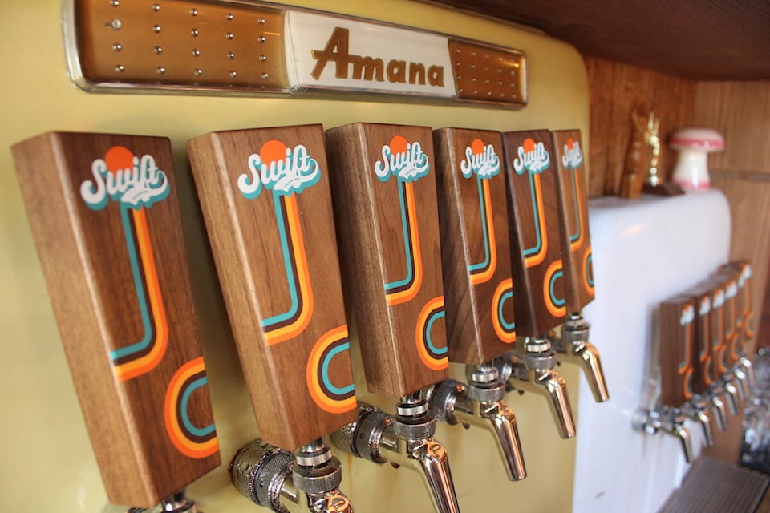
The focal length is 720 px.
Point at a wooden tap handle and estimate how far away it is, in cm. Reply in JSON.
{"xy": [122, 305], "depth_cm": 34.9}
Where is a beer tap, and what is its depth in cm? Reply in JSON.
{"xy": [476, 287], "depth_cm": 49.1}
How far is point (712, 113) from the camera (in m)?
1.149
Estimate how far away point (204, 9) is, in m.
0.402
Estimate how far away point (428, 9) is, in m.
0.535
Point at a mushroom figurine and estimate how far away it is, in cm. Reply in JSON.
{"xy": [695, 156], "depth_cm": 105.1}
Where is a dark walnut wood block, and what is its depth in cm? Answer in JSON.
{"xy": [280, 274], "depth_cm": 39.2}
